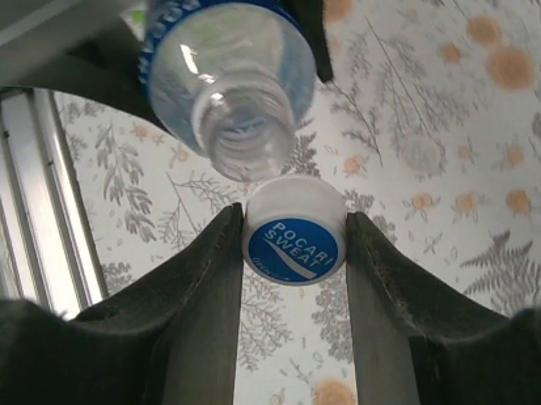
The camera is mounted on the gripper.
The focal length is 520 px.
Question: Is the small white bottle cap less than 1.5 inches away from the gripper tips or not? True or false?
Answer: True.

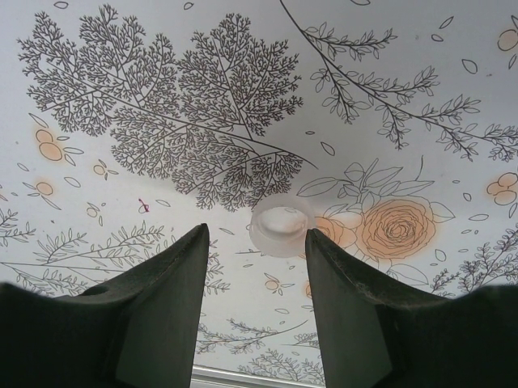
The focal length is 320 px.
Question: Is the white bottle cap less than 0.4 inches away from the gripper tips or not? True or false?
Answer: False.

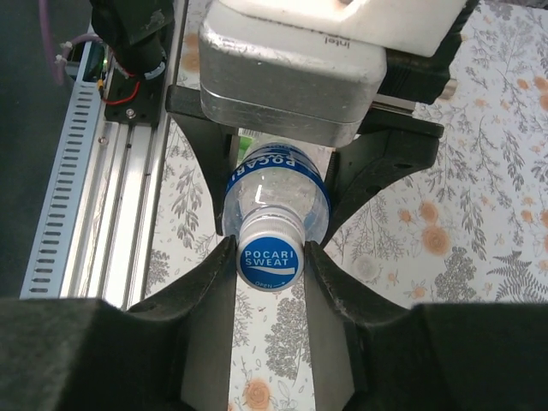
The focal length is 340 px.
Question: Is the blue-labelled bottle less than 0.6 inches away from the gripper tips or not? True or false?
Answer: False.

